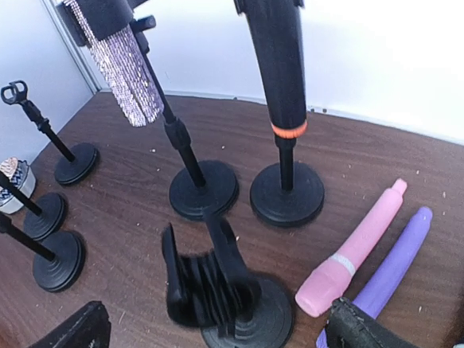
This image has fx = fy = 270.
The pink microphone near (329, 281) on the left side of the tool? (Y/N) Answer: N
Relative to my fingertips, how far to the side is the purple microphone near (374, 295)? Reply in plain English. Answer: The TCP must translate sideways to align with the purple microphone near (374, 295), by 17.4 cm to the right.
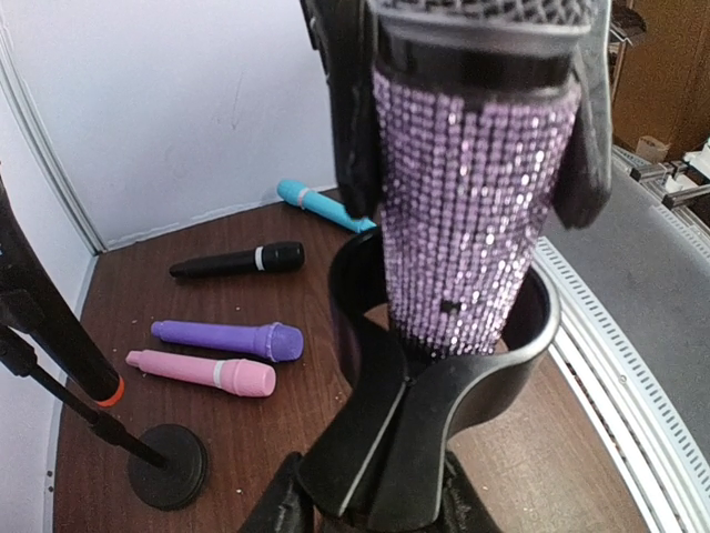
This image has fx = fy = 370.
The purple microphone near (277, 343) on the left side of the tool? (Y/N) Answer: Y
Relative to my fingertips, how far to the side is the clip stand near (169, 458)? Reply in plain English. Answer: The TCP must translate sideways to align with the clip stand near (169, 458), by 23.0 cm to the left.
